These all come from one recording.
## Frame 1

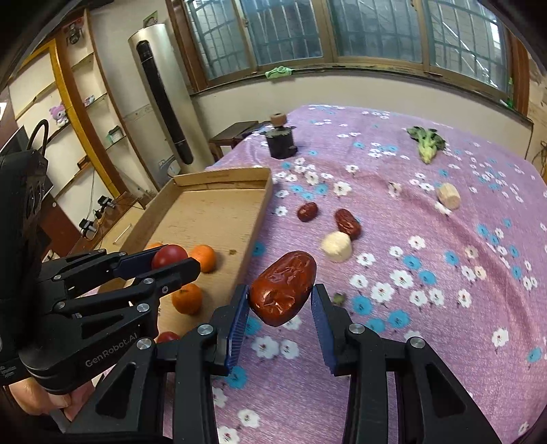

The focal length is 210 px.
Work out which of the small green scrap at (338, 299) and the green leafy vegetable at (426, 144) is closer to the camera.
the small green scrap

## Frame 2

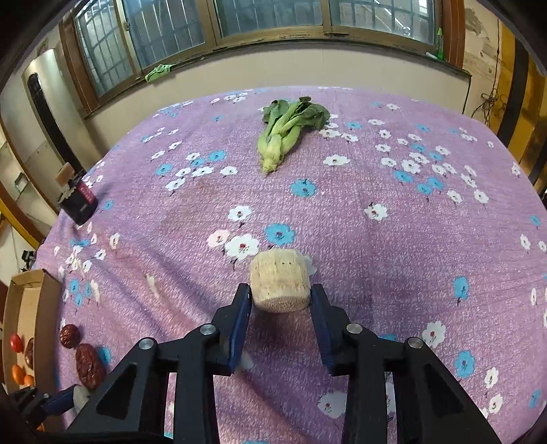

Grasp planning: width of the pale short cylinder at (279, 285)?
approximately 3.5cm

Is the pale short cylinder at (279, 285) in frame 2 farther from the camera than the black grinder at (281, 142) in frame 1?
nope

